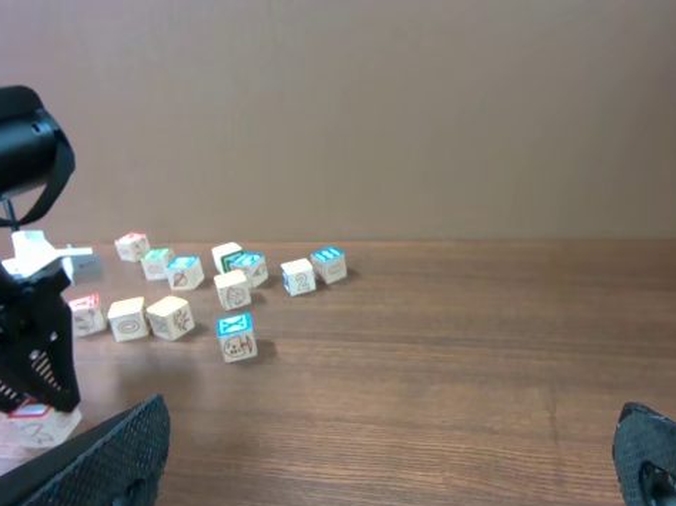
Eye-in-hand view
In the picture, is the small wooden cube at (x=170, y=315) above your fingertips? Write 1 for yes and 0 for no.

1

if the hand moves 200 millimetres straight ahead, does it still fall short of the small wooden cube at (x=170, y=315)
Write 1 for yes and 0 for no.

1

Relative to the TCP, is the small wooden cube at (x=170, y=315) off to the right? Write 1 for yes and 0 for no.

0

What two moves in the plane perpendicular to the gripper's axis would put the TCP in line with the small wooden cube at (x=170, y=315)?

217 millimetres to the left, 168 millimetres down

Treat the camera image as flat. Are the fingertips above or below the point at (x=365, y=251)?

below

